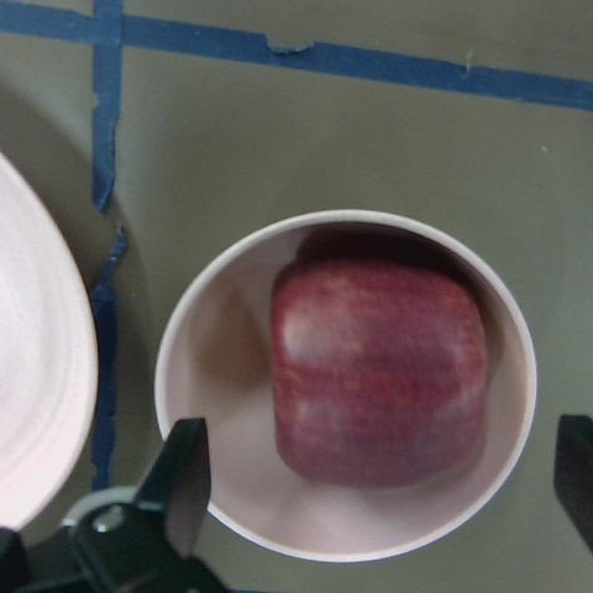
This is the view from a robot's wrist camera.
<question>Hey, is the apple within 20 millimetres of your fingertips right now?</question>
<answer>No</answer>
